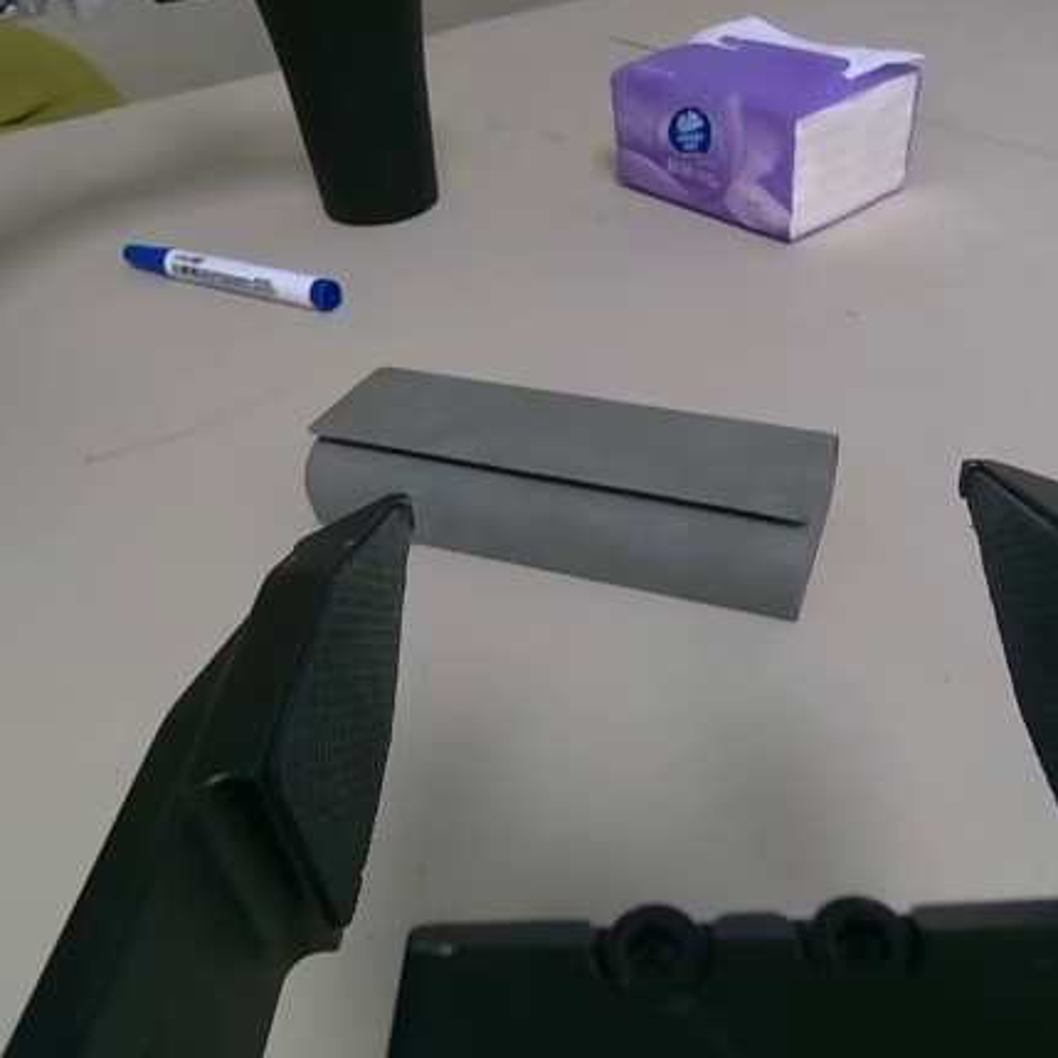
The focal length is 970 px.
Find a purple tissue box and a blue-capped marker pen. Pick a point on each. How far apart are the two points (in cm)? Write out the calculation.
Purple tissue box: pixel (768, 131), depth ≈ 43.4 cm
Blue-capped marker pen: pixel (287, 287), depth ≈ 42.9 cm
Offset in the image plane ≈ 22.5 cm
Depth offset = 43.4 - 42.9 = 0.5 cm
Distance = √(offset in the image plane² + depth offset²) = √(22.5² + 0.5²) = 22.5 cm
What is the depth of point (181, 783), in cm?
7.9
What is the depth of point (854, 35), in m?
0.732
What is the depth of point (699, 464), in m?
0.281
